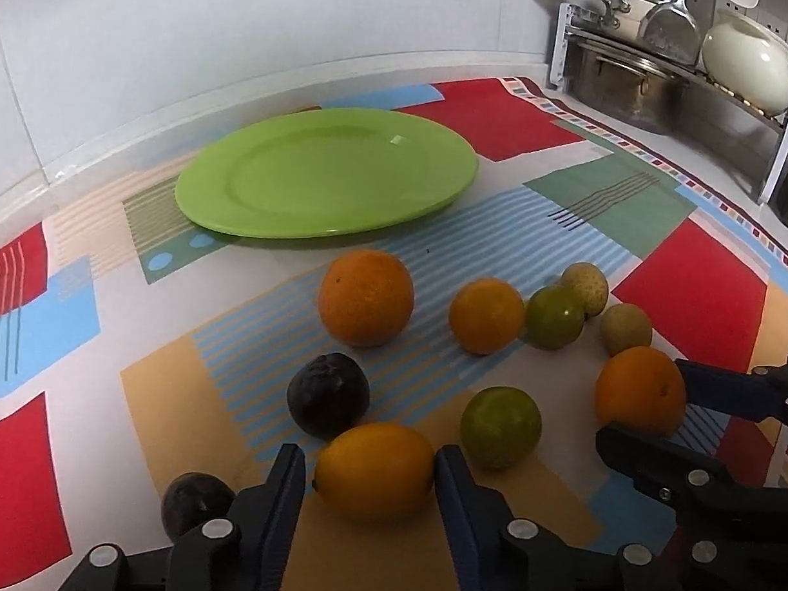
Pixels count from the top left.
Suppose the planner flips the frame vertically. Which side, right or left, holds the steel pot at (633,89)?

right

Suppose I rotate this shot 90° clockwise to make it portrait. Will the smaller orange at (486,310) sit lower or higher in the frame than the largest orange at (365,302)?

lower

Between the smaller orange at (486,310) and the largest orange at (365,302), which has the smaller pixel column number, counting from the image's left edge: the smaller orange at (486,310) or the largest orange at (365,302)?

the largest orange

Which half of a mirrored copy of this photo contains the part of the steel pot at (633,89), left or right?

left

